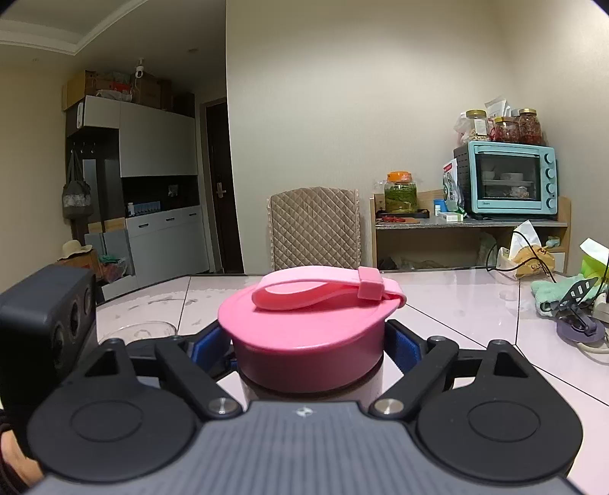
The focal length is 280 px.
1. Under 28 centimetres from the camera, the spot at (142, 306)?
nope
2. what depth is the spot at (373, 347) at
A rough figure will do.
I'd estimate 11 centimetres.
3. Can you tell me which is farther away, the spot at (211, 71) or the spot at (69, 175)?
The spot at (211, 71) is further away.
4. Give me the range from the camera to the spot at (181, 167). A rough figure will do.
It's roughly 277 centimetres from the lens.
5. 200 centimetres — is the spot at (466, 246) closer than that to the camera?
yep
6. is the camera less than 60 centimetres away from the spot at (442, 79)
nope
